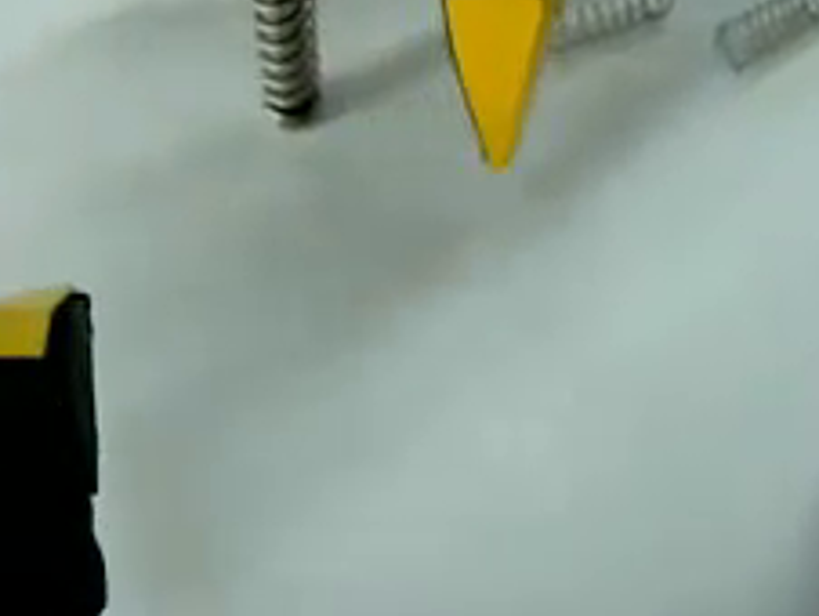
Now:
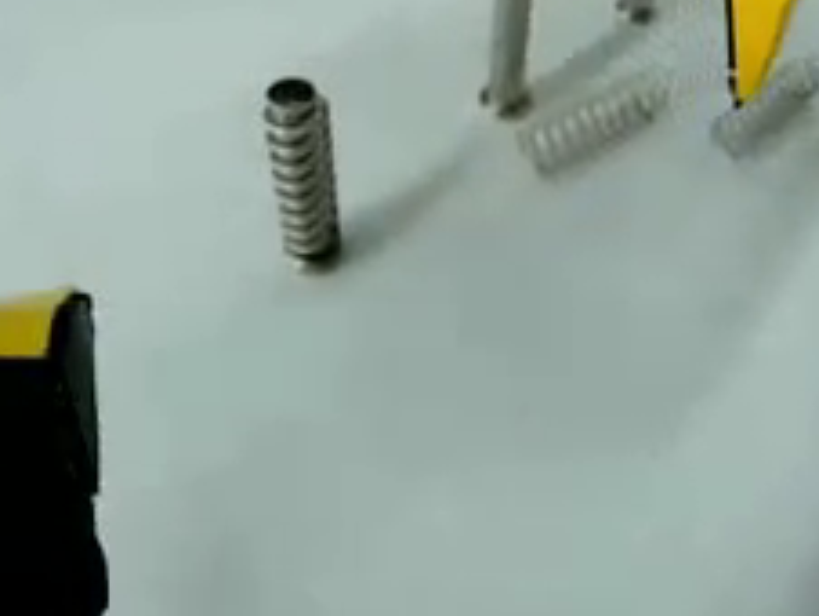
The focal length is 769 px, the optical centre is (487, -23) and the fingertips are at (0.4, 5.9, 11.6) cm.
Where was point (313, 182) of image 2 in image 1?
[294, 27]
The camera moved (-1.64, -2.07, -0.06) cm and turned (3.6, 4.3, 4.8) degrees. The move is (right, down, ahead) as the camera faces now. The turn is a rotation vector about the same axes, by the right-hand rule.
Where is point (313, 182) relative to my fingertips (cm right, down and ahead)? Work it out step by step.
Same point in image 1: (294, 27)
Lens distortion: too large to triangulate
Depth by eye ≈ 17.5 cm
Right of the camera ≈ -4.1 cm
Down from the camera ≈ 4.9 cm
From the fingertips = (right, down, depth) − fingertips = (-4.1, 4.9, 17.5) − (0.4, 5.9, 11.6) = (-4.5, -1.0, 5.9) cm
Between the fingers? no
